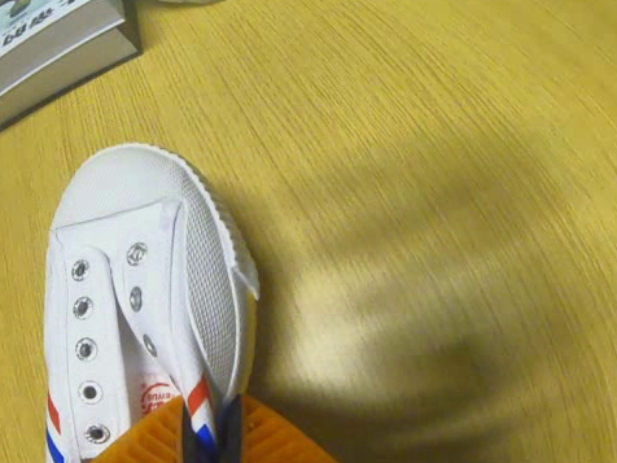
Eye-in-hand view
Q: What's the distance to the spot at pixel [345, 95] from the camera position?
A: 247 millimeters.
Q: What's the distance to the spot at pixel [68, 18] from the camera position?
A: 237 millimeters.
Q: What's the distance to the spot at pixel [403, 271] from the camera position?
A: 211 millimeters.
